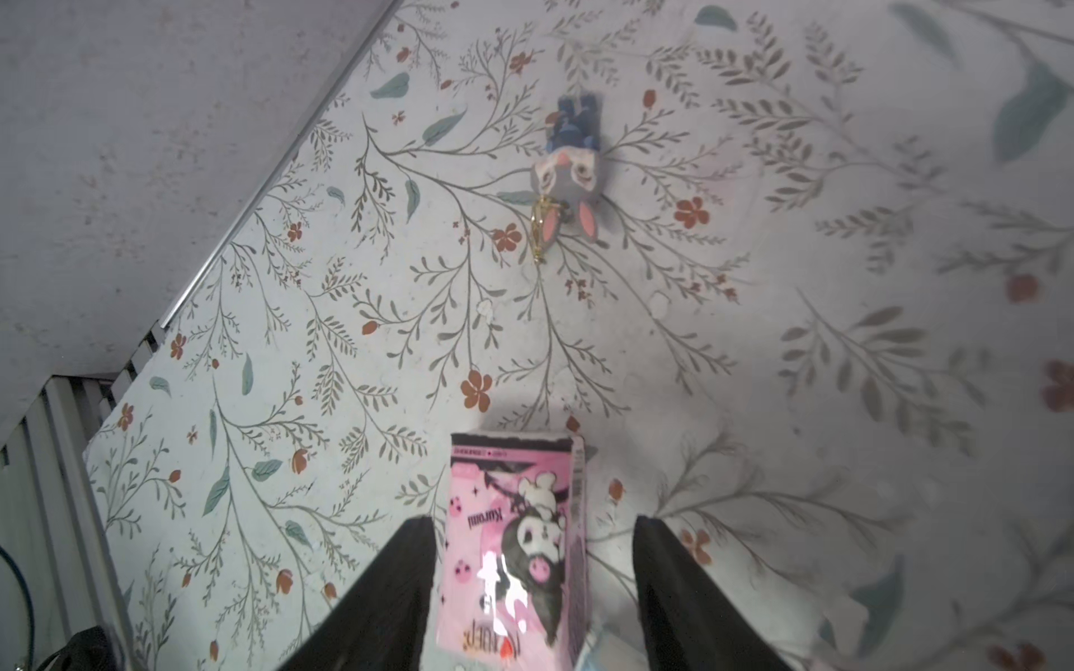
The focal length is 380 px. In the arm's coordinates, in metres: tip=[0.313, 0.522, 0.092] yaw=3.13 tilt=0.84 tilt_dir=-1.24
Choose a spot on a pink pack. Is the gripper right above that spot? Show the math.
Pink pack: at (518, 558)
Where the gripper would land: (579, 517)
Error right in the image ≈ -0.021 m
Error up in the image ≈ -0.012 m
Image right, in the arm's axes = (cos(yaw), sin(yaw)) = (cos(3.13), sin(3.13)) = (-1.000, 0.012)
Image up, in the arm's axes = (-sin(yaw), cos(yaw)) = (-0.012, -1.000)
Move = error right × image right + error up × image up = -0.021 × (-1.000, 0.012) + (-0.012) × (-0.012, -1.000) = (0.021, 0.012) m
Goal = tip + move = (0.313, 0.522) + (0.021, 0.012) = (0.334, 0.534) m
Distance to move = √(0.021² + 0.012²) = 0.024 m
Lined up (within 0.02 m)? 0.024 ≥ 0.02, so no
